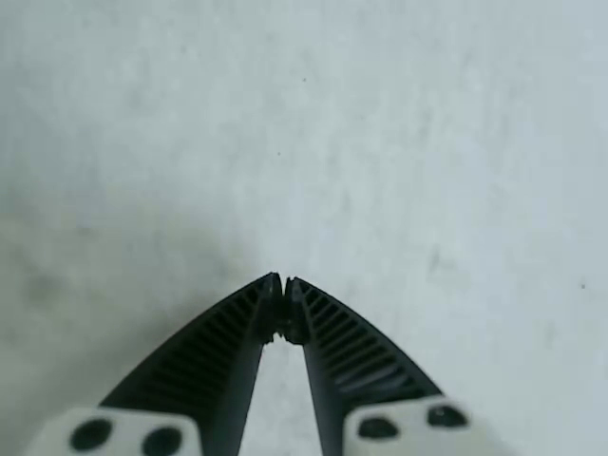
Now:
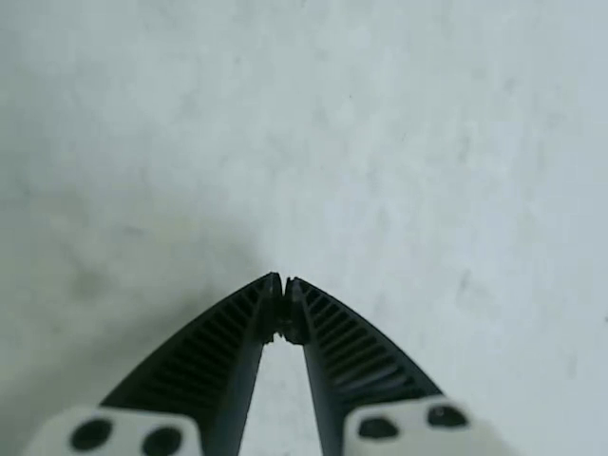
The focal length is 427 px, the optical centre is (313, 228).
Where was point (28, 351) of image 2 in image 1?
out of view
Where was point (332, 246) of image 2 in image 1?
[298, 234]
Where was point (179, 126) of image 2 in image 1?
[128, 122]
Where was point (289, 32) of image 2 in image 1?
[237, 19]
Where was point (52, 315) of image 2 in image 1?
[10, 325]
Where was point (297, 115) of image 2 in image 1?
[252, 103]
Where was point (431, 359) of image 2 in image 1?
[407, 339]
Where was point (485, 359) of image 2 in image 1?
[462, 335]
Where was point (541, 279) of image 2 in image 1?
[512, 252]
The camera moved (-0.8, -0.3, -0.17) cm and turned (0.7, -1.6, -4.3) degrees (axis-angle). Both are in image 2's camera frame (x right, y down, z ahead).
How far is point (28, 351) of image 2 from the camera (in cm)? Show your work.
Match in image 1: out of view, so can't triangulate
Depth ~ 12.0 cm
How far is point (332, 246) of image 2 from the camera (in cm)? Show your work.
Match in image 1: (298, 234)
Lens distortion: small
Corrected for the turn = (298, 234) rotated by (-0.7, 1.6, 4.3) degrees = (309, 239)
Shift in x = 309 - 332 = -23 px
Pixels from centre = 309 - 313 = -4 px
Depth = (focal length * move right - pixels from centre * move ahead) / shift = (427 * (-0.8) - (-4) * (-0.17)) / (-23) = (-341.6 - 0.68) / (-23) = -342.28 / (-23) = 14.9 cm
